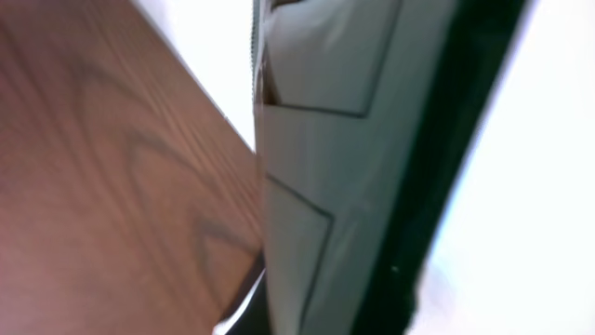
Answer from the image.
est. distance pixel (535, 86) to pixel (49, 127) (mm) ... 389
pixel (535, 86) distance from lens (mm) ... 166
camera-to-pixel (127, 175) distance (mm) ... 305
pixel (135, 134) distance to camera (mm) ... 323
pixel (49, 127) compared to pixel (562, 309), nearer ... pixel (562, 309)
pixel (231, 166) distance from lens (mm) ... 364
